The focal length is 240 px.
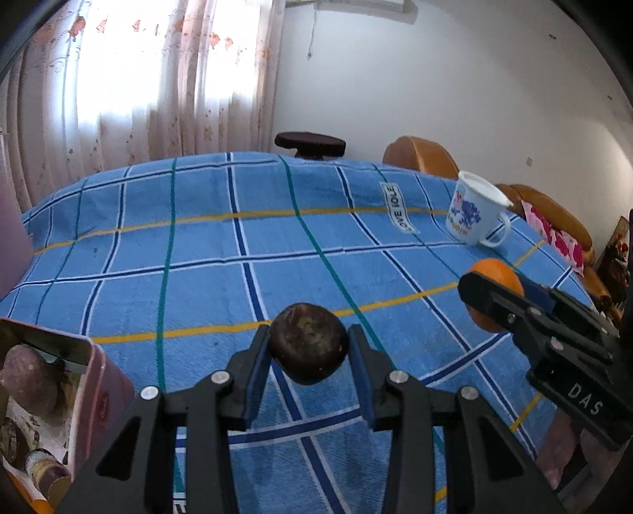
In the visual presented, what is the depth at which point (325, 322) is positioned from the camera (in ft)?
0.363

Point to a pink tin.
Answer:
(99, 399)

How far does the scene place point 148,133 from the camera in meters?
0.856

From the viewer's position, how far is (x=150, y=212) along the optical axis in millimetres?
248

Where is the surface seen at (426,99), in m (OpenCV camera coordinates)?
(1.109, -1.622, 1.671)

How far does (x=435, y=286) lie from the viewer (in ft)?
0.754

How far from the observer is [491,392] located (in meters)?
0.135

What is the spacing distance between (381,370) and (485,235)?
35.5cm

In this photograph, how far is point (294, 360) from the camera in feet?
0.324

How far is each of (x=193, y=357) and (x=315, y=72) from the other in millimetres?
2541

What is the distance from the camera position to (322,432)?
4.61 inches

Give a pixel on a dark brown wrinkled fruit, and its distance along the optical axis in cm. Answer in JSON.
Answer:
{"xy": [308, 342], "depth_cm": 10.3}

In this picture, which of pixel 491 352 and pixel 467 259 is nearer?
pixel 491 352

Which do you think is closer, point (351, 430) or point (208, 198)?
point (351, 430)

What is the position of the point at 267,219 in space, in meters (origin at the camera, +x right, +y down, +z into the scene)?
(-0.051, -0.062, 0.283)

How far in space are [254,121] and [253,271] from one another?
2.056 metres

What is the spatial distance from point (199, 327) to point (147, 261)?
106 millimetres

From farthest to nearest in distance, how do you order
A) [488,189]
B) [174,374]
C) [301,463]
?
[488,189], [174,374], [301,463]

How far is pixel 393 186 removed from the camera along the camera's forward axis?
1.129ft

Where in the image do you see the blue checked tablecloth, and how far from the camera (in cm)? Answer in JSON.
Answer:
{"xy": [277, 245], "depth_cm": 24.8}

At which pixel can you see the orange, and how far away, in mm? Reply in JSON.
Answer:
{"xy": [492, 277], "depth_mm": 108}
